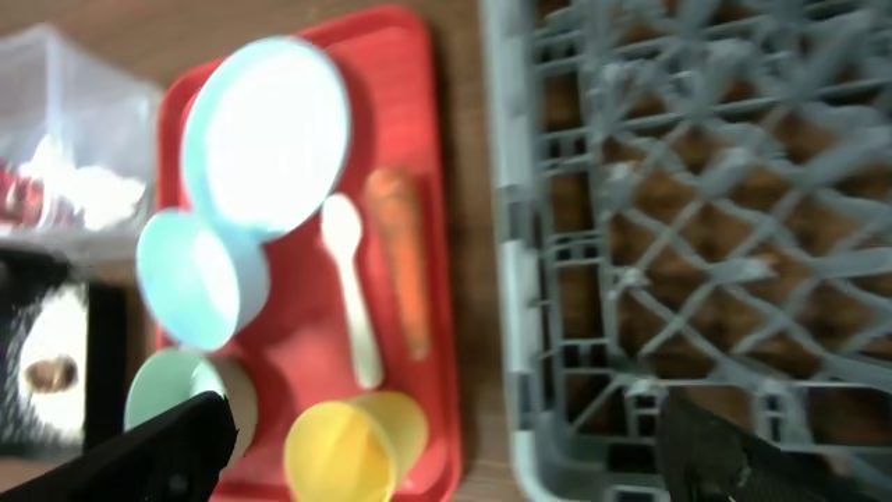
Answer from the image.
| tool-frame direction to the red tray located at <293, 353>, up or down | Down. |
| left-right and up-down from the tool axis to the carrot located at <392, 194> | 4 centimeters left, then 3 centimeters down. |
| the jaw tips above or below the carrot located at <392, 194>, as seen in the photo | Below. |
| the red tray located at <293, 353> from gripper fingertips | 33 centimeters. |
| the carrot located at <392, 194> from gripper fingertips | 25 centimeters. |
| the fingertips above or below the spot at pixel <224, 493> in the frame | Above. |
